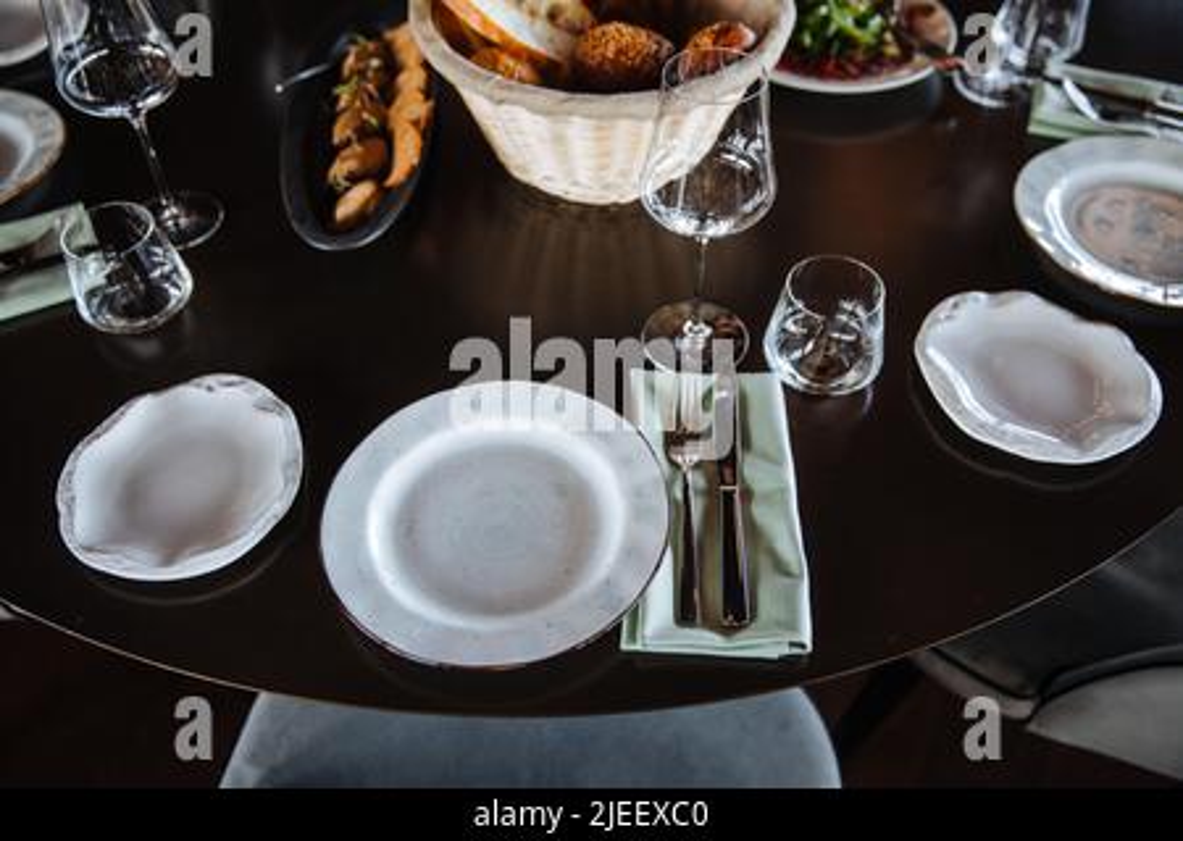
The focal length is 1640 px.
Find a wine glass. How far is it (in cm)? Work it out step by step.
Position in the image: (705, 193)
Edges: (692, 361), (716, 48)
Size in pixels = sqrt((716 - 692)^2 + (361 - 48)^2) = 314 px
Real size: about 23.5 cm
Distance from the camera = focal length * real size / size in pixels = 1640 * 23.5 / 314 = 122.7 cm
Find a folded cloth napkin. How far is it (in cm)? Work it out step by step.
Position in the image: (761, 534)
Edges: (734, 655), (740, 377)
Size in pixels = sqrt((740 - 734)^2 + (655 - 377)^2) = 278 px
Real size: about 19.6 cm
Distance from the camera = focal length * real size / size in pixels = 1640 * 19.6 / 278 = 115.6 cm
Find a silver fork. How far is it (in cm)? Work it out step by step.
Position in the image: (687, 461)
Edges: (684, 377), (690, 624)
Size in pixels = sqrt((690 - 684)^2 + (624 - 377)^2) = 247 px
Real size: about 18.3 cm
Distance from the camera = focal length * real size / size in pixels = 1640 * 18.3 / 247 = 121.5 cm
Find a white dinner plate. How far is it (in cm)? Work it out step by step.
Position in the image: (495, 526)
Edges: (324, 561), (663, 490)
Size in pixels = sqrt((663 - 324)^2 + (561 - 490)^2) = 346 px
Real size: about 24.6 cm
Distance from the camera = focal length * real size / size in pixels = 1640 * 24.6 / 346 = 116.6 cm
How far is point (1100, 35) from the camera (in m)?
1.53
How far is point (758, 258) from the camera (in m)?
1.35
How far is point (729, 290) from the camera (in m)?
1.32
